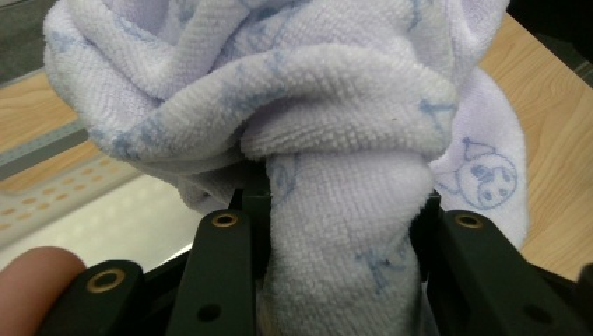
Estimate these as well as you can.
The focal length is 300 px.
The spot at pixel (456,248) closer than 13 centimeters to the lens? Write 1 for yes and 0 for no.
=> 1
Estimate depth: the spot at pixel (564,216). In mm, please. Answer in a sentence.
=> The range from the camera to the spot at pixel (564,216) is 320 millimeters.
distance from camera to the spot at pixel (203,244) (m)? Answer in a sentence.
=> Relative to the camera, the spot at pixel (203,244) sits at a depth of 0.066 meters.
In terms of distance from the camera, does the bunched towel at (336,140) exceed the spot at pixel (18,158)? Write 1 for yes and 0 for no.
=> 0
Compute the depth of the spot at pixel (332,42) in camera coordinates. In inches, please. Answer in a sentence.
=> The spot at pixel (332,42) lies at roughly 2.6 inches from the camera.
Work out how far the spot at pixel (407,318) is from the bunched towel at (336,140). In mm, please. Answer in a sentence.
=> The direct distance between the spot at pixel (407,318) and the bunched towel at (336,140) works out to 44 millimeters.
